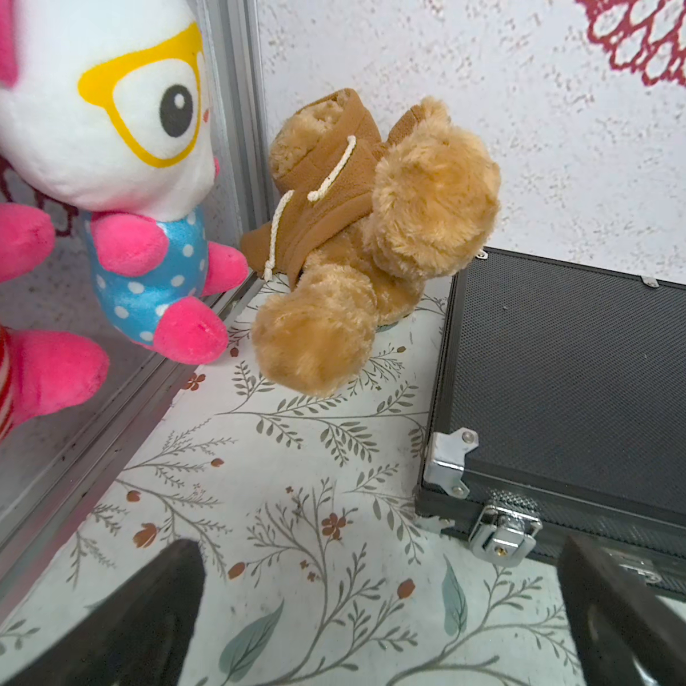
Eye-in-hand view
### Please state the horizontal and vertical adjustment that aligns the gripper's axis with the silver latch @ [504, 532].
Go 51 millimetres to the right and 62 millimetres down.

